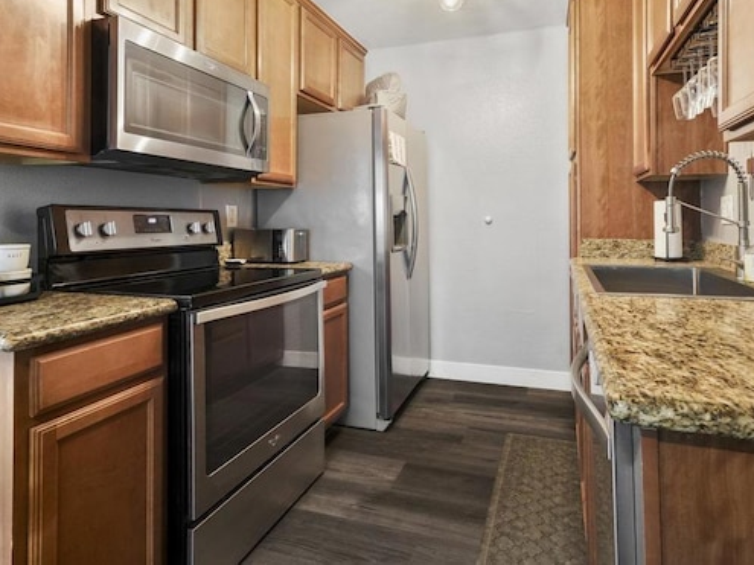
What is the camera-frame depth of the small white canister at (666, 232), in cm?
208.8
